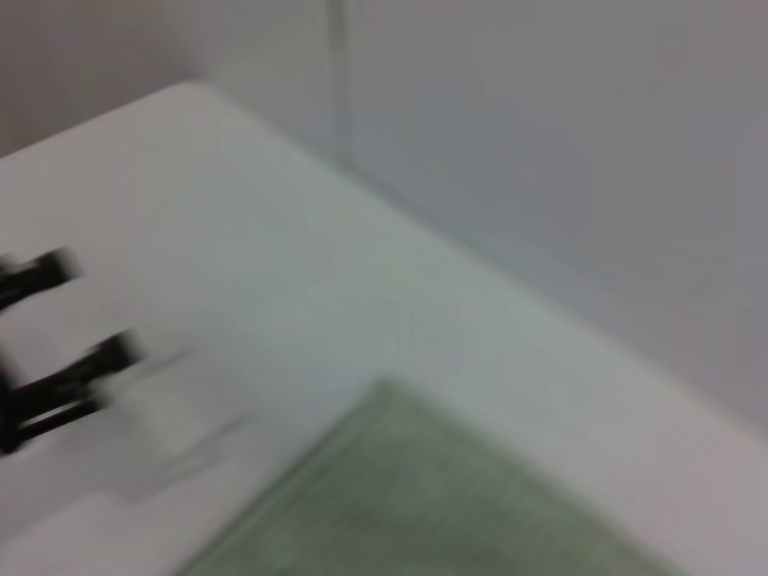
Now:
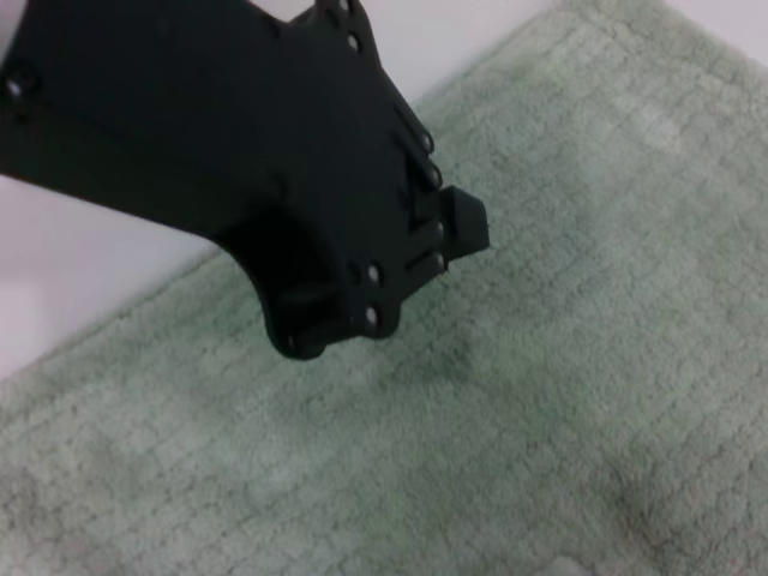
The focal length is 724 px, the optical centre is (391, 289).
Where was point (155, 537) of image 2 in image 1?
out of view
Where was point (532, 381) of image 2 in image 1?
out of view
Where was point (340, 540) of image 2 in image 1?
out of view
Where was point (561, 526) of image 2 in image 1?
out of view
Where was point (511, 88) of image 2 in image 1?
[332, 467]
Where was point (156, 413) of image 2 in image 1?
out of view
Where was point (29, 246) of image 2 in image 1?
out of view
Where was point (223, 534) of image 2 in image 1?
out of view
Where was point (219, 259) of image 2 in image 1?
out of view
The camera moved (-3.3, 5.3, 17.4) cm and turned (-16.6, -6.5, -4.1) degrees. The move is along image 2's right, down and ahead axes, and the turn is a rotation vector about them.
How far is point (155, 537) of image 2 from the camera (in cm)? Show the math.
In image 1: out of view, so can't triangulate
Estimated depth: about 21.2 cm
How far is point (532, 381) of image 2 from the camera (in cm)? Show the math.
In image 1: out of view, so can't triangulate
Estimated depth: about 23.2 cm
